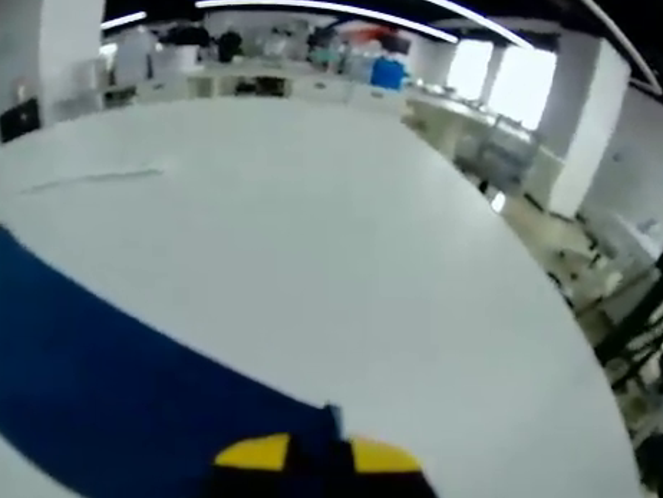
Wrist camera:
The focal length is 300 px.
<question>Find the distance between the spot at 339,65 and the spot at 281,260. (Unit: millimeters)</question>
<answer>6082 mm.</answer>
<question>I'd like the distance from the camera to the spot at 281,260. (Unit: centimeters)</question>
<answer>22.0 cm.</answer>
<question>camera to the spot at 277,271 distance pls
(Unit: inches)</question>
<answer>8.2 in.</answer>
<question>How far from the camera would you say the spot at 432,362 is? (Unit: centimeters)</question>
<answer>16.6 cm.</answer>
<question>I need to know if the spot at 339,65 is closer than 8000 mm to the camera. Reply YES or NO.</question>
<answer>YES.</answer>
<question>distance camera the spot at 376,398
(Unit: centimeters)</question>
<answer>14.2 cm.</answer>
